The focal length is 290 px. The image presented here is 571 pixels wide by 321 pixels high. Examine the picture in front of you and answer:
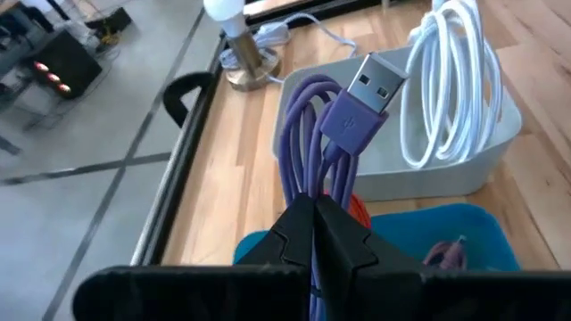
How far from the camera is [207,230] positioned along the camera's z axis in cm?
33.7

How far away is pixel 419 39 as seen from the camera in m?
0.251

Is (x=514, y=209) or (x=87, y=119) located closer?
(x=514, y=209)

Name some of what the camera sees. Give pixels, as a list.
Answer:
- coiled white cable (453, 89)
- coiled purple USB cable (314, 134)

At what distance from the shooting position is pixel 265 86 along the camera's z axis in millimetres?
478

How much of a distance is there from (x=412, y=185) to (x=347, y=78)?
153 mm

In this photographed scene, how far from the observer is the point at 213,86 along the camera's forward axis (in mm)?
510

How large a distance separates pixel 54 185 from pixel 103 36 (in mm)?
2279

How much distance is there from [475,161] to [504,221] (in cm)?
6.6

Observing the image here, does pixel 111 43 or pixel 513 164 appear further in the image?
pixel 111 43

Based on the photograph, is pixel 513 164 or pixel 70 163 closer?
pixel 513 164

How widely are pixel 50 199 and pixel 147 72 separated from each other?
1.422 meters

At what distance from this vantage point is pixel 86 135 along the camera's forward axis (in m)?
2.435

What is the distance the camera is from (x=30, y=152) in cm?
254.5

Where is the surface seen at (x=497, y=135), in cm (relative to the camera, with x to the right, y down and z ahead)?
(15.5, -2.1, 21.2)

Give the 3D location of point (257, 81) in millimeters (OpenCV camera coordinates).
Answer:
(-50, -134, 476)

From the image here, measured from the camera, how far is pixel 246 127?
0.427 metres

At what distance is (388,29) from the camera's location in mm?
467
